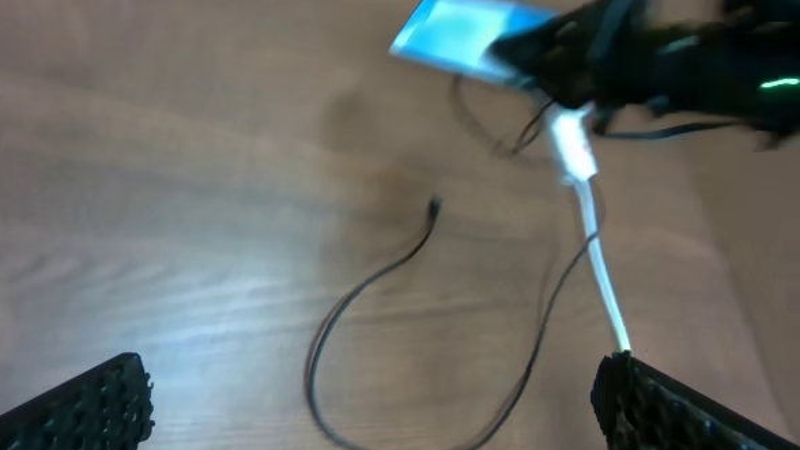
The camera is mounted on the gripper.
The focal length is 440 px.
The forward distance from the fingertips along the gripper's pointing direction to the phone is 389 millimeters.
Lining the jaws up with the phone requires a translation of 89 millimeters to the right and 63 millimeters up.
